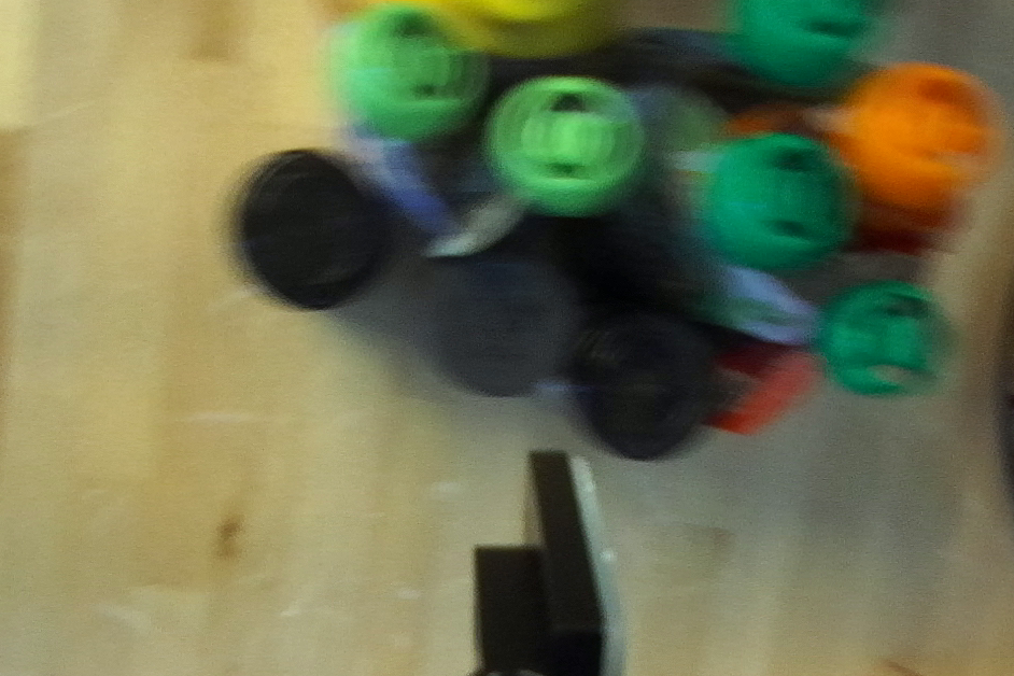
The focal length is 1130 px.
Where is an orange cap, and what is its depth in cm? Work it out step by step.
Location: (917, 144)
Edges: (853, 179), (996, 120)
Apparent span = √((996 − 853)² + (179 − 120)²) = 155 px
True span ≈ 3.6 cm
Distance = focal length × true span ÷ apparent span = 1130 × 3.6 ÷ 155 = 26.2 cm
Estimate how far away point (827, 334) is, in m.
0.290
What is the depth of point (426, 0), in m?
0.292
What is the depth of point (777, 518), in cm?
44.7
